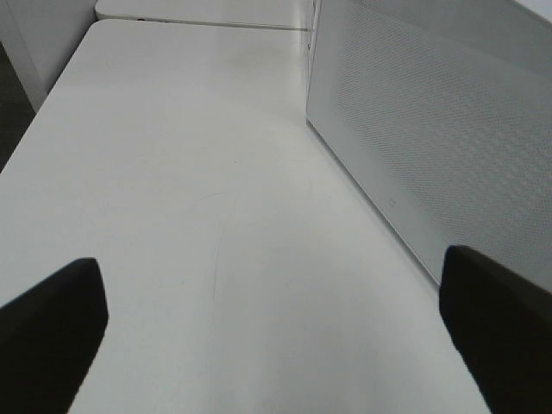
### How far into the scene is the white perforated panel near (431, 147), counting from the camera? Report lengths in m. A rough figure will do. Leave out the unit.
0.35

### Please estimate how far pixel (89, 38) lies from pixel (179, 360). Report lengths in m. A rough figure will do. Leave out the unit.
0.52

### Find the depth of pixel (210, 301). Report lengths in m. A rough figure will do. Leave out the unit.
0.38

